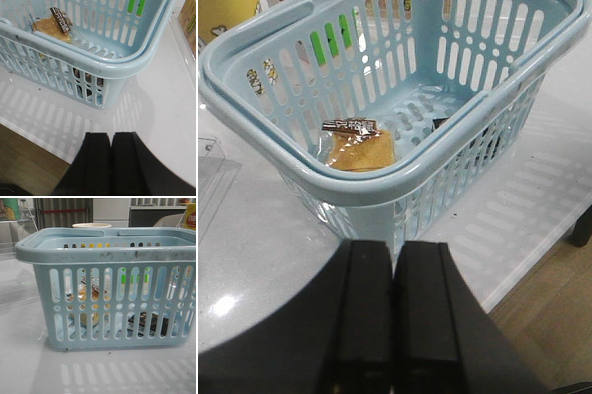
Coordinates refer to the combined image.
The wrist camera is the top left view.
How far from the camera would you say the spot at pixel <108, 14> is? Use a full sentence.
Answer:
Seen from the camera, the spot at pixel <108, 14> lies at a depth of 41.3 cm.
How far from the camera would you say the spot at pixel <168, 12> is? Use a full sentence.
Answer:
Seen from the camera, the spot at pixel <168, 12> lies at a depth of 27.7 cm.
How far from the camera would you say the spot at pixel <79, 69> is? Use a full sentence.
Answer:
Seen from the camera, the spot at pixel <79, 69> lies at a depth of 24.0 cm.
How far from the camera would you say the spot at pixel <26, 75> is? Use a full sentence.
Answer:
Seen from the camera, the spot at pixel <26, 75> lies at a depth of 40.7 cm.
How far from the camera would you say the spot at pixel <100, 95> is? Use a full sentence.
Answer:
Seen from the camera, the spot at pixel <100, 95> lies at a depth of 37.2 cm.
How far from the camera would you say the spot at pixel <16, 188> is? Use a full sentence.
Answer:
Seen from the camera, the spot at pixel <16, 188> lies at a depth of 104.4 cm.
